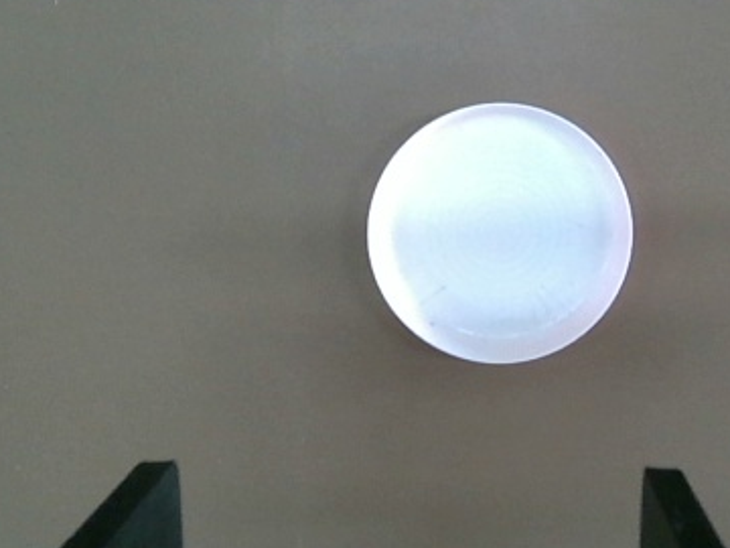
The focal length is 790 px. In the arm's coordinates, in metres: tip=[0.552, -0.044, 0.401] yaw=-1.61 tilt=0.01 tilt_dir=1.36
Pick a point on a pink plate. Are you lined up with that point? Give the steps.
Pink plate: at (501, 230)
Where the gripper would land: (456, 221)
Gap right in the picture ~ 0.032 m
Gap up in the picture ~ -0.007 m
Picture right, in the arm's axes = (cos(yaw), sin(yaw)) = (cos(-1.61), sin(-1.61)) = (-0.039, -0.999)
Picture up, in the arm's axes = (-sin(yaw), cos(yaw)) = (0.999, -0.039)
Move = gap right * picture right + gap up * picture up = 0.032 * (-0.039, -0.999) + (-0.007) * (0.999, -0.039) = (-0.008, -0.032) m
Target = tip + move = (0.552, -0.044) + (-0.008, -0.032) = (0.544, -0.076) m
Length of the move = sqrt((-0.008)**2 + (-0.032)**2) = 0.033 m
Lined up (within 0.02 m)? 0.033 >= 0.02, so no
